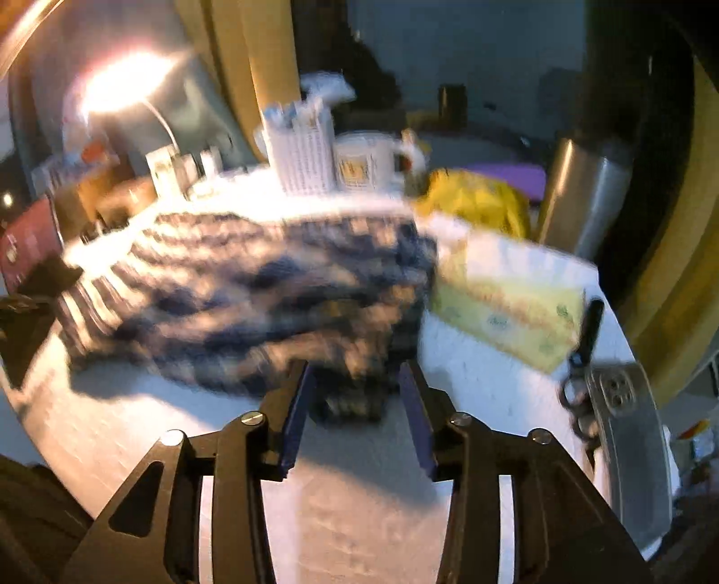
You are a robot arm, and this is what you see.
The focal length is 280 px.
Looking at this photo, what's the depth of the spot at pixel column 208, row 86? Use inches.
13.0 inches

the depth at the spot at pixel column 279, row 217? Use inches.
15.0 inches

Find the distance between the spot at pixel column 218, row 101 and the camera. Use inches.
14.2 inches

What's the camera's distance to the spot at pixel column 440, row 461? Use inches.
2.5 inches

